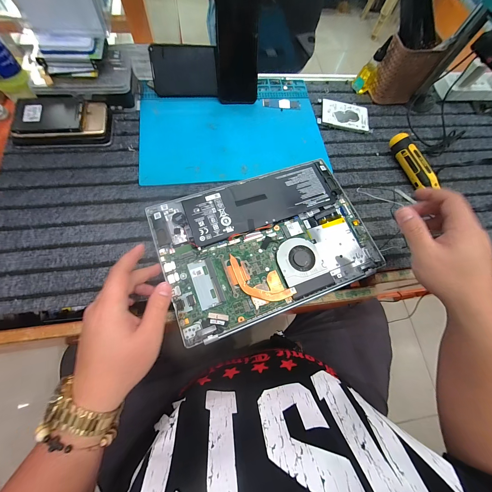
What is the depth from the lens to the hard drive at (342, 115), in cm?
48.8
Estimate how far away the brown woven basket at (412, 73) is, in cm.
48.3
